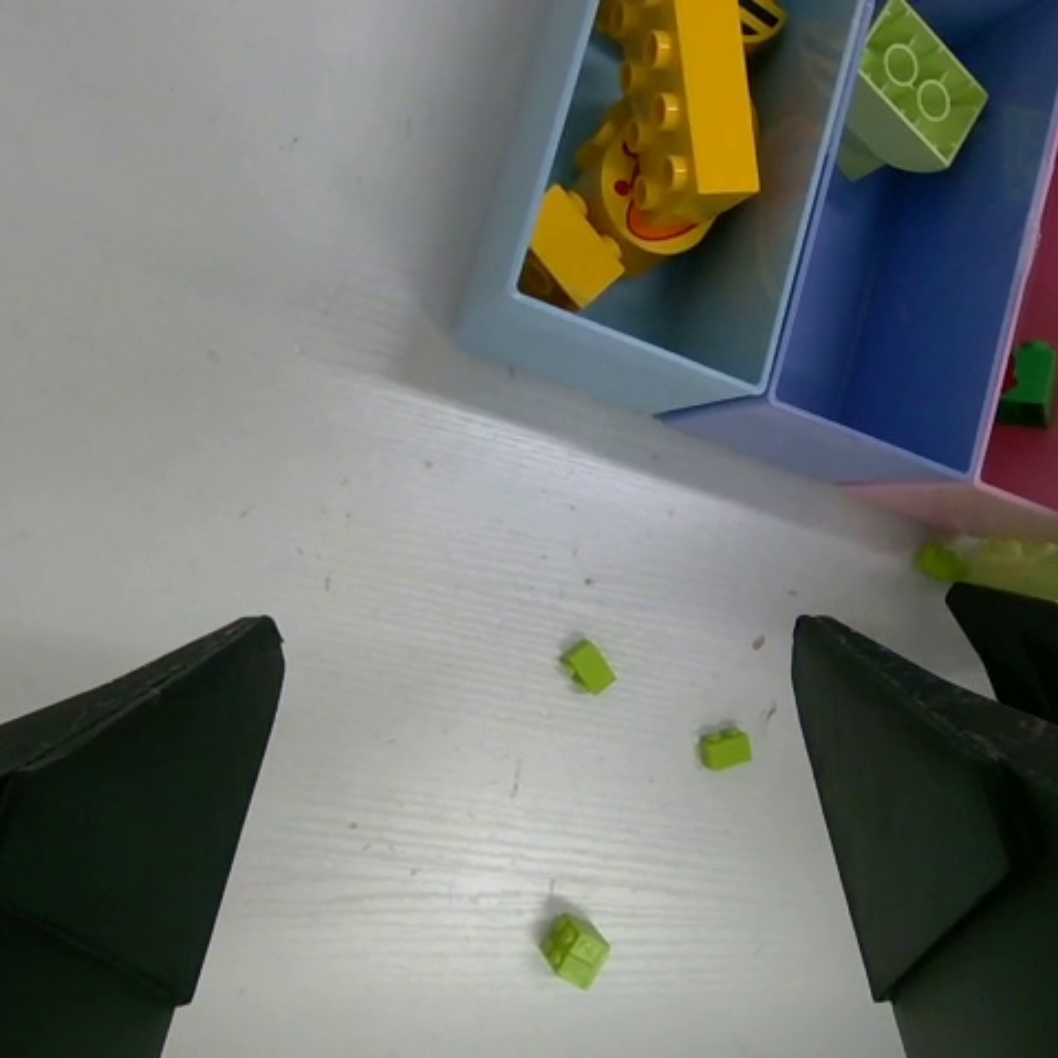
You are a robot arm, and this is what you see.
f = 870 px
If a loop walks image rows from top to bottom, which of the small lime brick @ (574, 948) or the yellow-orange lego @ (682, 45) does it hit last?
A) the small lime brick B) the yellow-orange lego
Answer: A
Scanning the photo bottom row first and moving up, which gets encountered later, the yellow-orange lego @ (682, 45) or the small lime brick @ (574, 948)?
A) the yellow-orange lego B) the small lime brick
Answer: A
